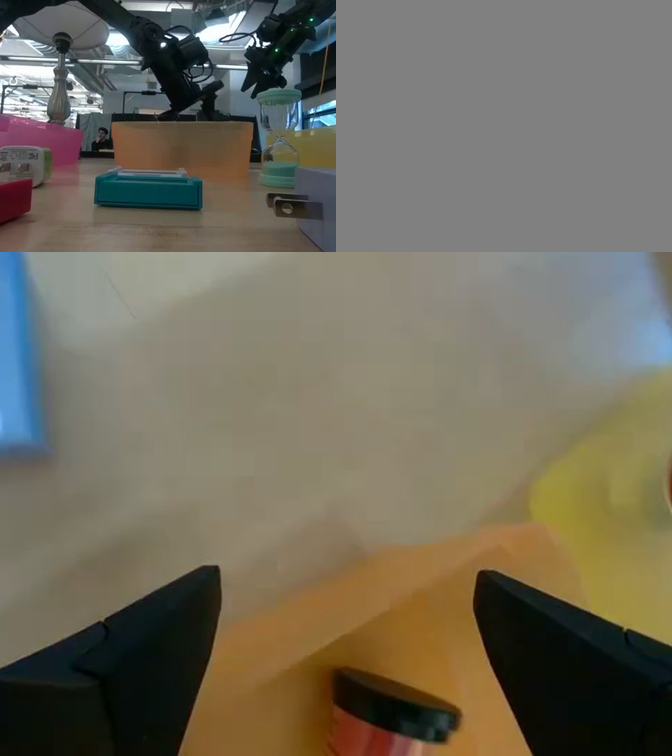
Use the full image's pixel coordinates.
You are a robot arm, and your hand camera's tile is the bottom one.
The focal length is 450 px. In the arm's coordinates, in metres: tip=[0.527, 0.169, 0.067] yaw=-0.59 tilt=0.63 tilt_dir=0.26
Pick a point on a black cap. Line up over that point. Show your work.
Black cap: pixel (390, 721)
Where the gripper would land: (259, 577)
Gap right in the picture ~ 0.029 m
Gap up in the picture ~ -0.043 m
Picture right, in the arm's axes = (cos(yaw), sin(yaw)) = (cos(-0.59), sin(-0.59)) = (0.831, -0.556)
Picture up, in the arm's axes = (-sin(yaw), cos(yaw)) = (0.556, 0.831)
Move = gap right * picture right + gap up * picture up = 0.029 * (0.831, -0.556) + (-0.043) * (0.556, 0.831) = (0.000, -0.052) m
Goal = tip + move = (0.527, 0.169) + (0.000, -0.052) = (0.527, 0.117) m
Length of the move = sqrt(0.000**2 + (-0.052)**2) = 0.052 m
Lined up before moving (within 0.02 m)? 0.052 >= 0.02, so no
